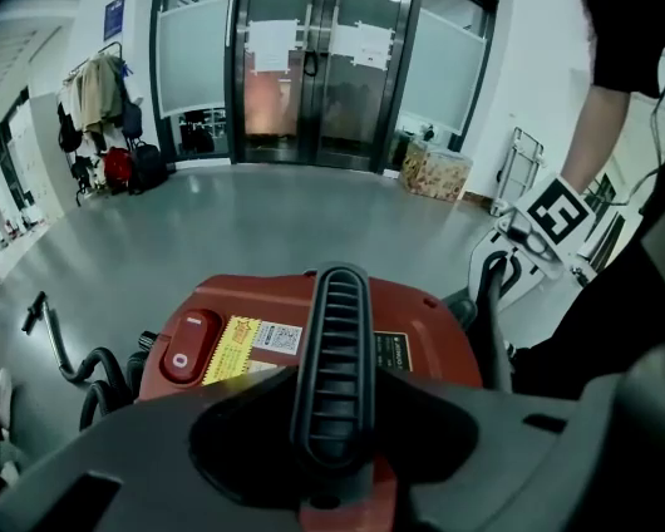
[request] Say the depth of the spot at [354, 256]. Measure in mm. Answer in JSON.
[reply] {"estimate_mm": 914}
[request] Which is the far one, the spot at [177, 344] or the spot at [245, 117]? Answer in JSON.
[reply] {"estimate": "spot at [245, 117]"}
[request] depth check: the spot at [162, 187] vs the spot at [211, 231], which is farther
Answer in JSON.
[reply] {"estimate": "spot at [162, 187]"}
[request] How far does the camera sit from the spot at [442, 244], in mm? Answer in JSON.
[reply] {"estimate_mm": 1127}
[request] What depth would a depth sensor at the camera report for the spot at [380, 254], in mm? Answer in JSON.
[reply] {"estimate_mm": 955}
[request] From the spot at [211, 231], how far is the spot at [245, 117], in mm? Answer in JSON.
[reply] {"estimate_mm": 1610}
